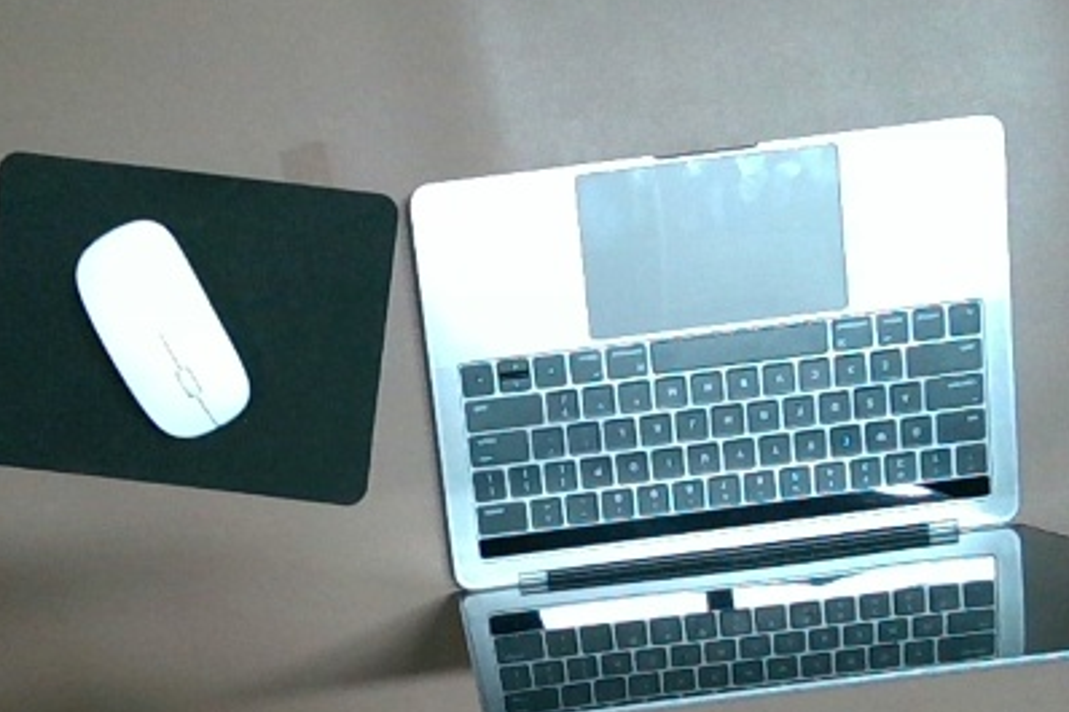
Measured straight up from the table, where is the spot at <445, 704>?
0.0 cm.
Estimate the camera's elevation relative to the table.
54.6 cm.
